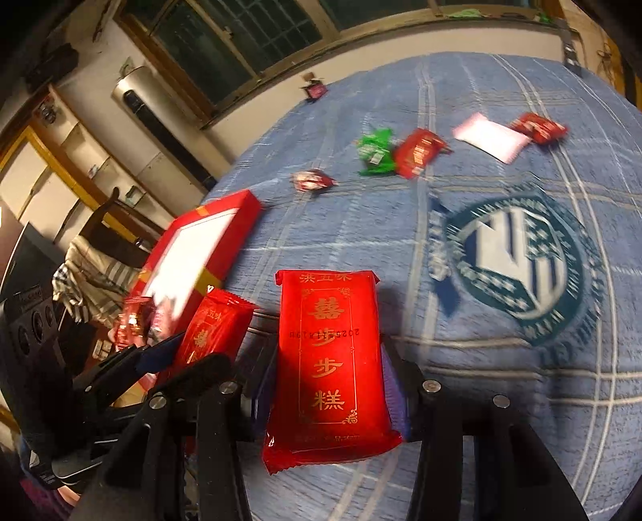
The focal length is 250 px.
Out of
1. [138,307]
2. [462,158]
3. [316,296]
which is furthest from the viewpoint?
[138,307]

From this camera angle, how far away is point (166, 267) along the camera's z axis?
14.59 inches

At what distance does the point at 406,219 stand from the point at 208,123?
217.7 cm

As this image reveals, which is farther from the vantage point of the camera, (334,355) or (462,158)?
(462,158)

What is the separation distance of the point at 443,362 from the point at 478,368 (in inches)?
0.82

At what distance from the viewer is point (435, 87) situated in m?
0.256

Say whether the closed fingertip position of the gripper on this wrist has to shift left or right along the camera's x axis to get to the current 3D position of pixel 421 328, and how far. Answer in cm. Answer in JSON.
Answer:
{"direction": "right", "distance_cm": 5.5}

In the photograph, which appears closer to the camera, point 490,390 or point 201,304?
point 490,390

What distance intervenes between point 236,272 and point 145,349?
5.47 inches

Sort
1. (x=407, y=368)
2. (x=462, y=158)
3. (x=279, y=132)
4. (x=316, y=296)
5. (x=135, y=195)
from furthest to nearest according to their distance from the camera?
1. (x=135, y=195)
2. (x=279, y=132)
3. (x=462, y=158)
4. (x=316, y=296)
5. (x=407, y=368)

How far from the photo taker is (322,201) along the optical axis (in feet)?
0.836

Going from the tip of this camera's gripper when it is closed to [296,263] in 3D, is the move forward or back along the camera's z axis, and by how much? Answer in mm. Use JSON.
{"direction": "forward", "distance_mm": 92}

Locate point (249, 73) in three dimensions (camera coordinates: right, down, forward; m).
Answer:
(-0.549, -1.431, 1.240)

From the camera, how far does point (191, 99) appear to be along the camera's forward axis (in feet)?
4.683

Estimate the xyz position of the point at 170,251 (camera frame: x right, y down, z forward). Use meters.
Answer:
(-0.301, -0.047, 0.403)

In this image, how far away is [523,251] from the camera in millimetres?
125

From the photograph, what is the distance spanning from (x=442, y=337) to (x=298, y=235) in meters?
0.166

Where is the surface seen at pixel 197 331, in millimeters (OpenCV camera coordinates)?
(-90, 38, 151)

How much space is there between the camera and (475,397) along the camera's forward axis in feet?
0.330

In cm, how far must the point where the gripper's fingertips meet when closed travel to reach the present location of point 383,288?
5.9

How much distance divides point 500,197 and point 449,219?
0.051 m

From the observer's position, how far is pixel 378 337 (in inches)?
4.42

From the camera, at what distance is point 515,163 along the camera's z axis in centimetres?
16.0

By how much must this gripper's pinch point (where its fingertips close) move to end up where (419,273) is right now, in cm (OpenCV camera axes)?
(6.0, -3.9, 2.8)

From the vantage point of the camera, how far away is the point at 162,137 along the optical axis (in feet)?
4.396

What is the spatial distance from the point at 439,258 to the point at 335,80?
1460mm
